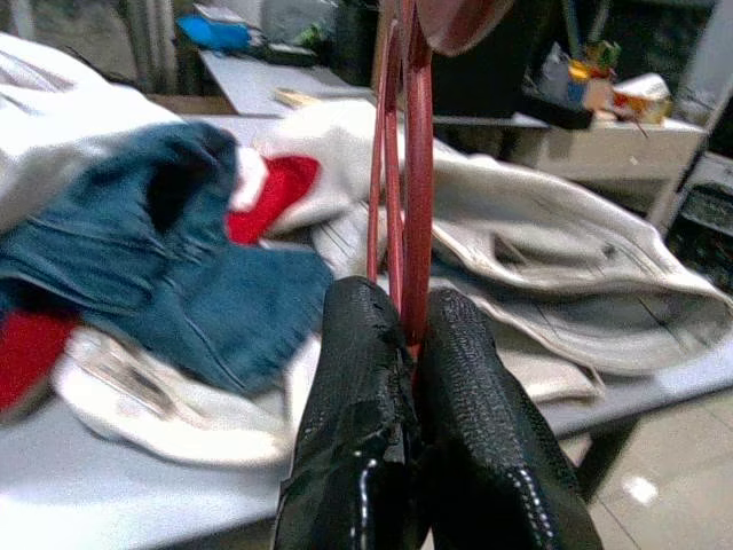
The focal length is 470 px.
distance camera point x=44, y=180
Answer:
21.3 centimeters.
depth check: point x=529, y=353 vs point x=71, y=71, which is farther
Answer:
Point x=71, y=71.
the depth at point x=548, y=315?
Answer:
29.8 centimeters.
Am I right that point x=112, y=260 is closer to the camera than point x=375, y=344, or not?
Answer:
No.
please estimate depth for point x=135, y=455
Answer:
21.9 centimeters.
